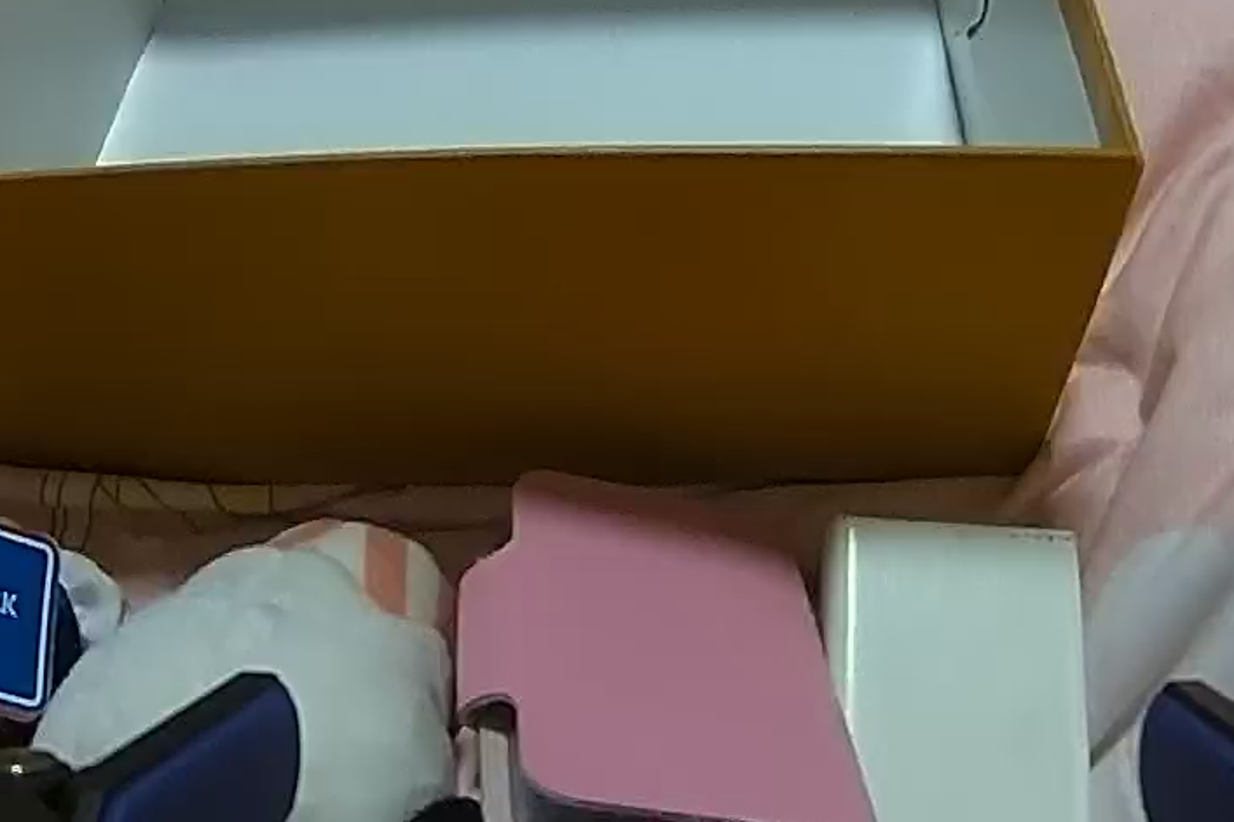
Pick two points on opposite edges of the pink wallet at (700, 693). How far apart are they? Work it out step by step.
Physical size ~ 8.0 cm
Edge pixels: (457, 663), (841, 711)
Apparent size = sqrt((841 - 457)**2 + (711 - 663)**2) = 387 px
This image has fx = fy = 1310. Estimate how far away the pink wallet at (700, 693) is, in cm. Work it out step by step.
Distance = focal length * physical size / apparent size = 1310 * 8.0 / 387 = 27.1 cm
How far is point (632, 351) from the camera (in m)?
0.292
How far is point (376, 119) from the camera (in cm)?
41.8
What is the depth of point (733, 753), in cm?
24.4
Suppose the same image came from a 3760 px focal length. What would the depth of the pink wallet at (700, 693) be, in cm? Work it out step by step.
Distance = focal length * physical size / apparent size = 3760 * 8.0 / 387 = 77.7 cm
